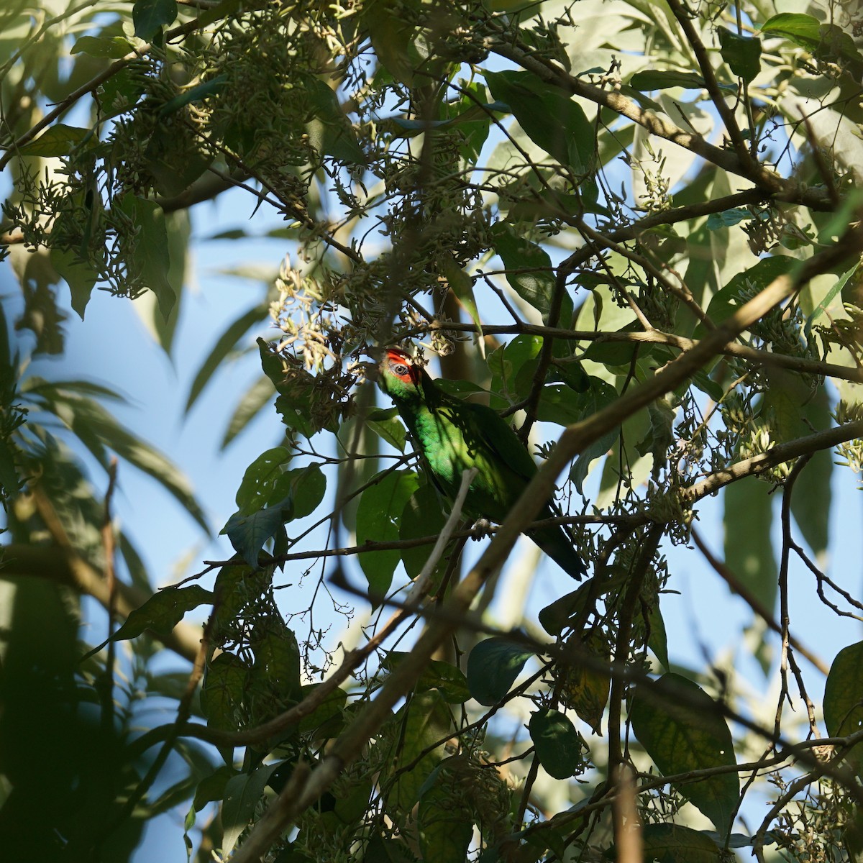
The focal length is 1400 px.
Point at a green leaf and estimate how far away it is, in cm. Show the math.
Location: (815, 480)
Edges: (815, 556), (819, 387)
Span in the image = √((819 − 815)² + (556 − 387)²) = 169 px
True span ≈ 10.1 cm
Distance from the camera = focal length × true span / span in the image = 1400 × 10.1 / 169 = 83.7 cm
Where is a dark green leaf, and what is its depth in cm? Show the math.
Location: (687, 743)
Edges: (653, 682), (729, 829)
Span in the image = √((729 − 653)² + (829 − 682)²) = 165 px
True span ≈ 7.0 cm
Distance from the camera = focal length × true span / span in the image = 1400 × 7.0 / 165 = 59.4 cm
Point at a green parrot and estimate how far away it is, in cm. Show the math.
Location: (469, 448)
Edges: (383, 358), (583, 574)
Span in the image = √((583 − 383)² + (574 − 358)²) = 294 px
True span ≈ 16.6 cm
Distance from the camera = focal length × true span / span in the image = 1400 × 16.6 / 294 = 79.0 cm
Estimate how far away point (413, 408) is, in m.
0.782
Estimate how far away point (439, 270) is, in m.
0.593
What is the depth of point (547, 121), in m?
0.619
